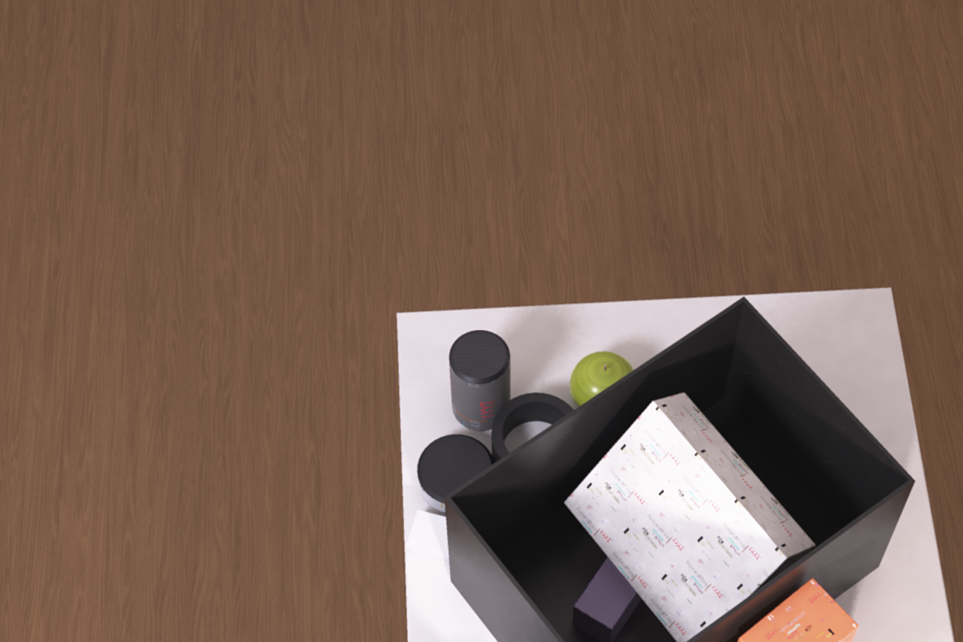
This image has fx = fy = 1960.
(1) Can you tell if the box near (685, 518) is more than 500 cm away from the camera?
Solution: No
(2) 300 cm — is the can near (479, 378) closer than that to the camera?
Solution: Yes
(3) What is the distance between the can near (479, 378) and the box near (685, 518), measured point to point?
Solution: Around 28 cm
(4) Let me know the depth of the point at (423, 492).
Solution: Around 213 cm
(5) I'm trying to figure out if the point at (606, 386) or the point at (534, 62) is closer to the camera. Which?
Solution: The point at (606, 386)
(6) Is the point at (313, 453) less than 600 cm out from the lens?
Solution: Yes
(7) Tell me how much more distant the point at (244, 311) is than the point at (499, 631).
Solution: Around 106 cm
